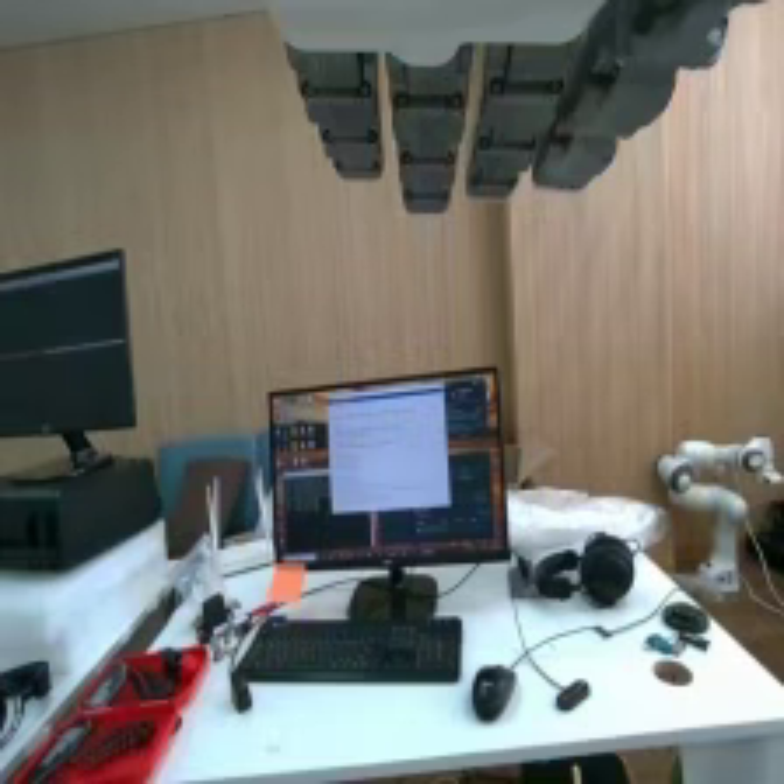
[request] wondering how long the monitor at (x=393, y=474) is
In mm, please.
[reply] 531 mm
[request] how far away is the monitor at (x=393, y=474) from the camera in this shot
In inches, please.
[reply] 43.1 in
